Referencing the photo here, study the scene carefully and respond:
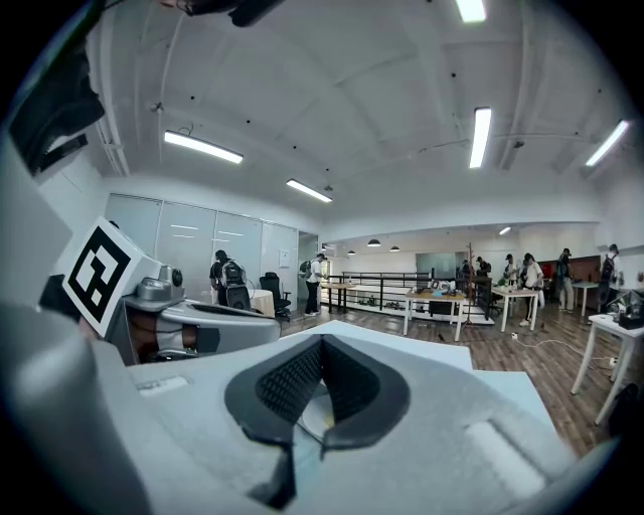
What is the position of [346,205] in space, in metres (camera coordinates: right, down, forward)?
(0.644, -1.583, 4.357)

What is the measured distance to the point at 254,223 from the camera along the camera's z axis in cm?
327.0

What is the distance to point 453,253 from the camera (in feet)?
12.47

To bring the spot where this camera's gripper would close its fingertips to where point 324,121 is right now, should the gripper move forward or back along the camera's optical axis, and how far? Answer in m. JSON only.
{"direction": "forward", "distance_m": 1.925}

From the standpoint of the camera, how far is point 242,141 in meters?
2.21

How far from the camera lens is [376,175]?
3414 mm

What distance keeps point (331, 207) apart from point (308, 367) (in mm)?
4907

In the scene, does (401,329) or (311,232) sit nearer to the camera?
(401,329)

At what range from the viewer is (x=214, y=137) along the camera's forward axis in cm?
193.3

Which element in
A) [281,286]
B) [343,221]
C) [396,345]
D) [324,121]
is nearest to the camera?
[396,345]

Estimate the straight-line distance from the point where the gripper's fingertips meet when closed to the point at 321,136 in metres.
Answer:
3.23

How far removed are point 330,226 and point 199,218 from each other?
11.442ft

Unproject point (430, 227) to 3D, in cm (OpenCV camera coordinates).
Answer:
(238.5, -70.6, 302.0)

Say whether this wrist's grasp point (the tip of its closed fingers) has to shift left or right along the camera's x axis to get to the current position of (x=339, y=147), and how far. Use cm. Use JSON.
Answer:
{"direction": "right", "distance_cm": 29.8}

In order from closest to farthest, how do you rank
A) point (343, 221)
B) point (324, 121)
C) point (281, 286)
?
point (324, 121), point (281, 286), point (343, 221)

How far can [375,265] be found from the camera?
5.16 metres

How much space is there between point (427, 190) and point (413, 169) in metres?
0.60

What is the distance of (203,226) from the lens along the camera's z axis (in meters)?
2.46

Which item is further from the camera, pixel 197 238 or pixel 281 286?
pixel 281 286

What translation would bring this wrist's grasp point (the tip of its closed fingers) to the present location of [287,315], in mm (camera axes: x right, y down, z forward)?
(-850, 1233, 3184)

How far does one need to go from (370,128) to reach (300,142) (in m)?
1.33

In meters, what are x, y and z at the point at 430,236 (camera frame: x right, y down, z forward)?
(3.266, -0.685, 4.160)

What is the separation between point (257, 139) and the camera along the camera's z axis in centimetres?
225.5

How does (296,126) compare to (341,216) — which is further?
(341,216)

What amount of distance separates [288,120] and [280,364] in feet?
10.16

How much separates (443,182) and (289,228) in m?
3.99

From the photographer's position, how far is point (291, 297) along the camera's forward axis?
3.94 m
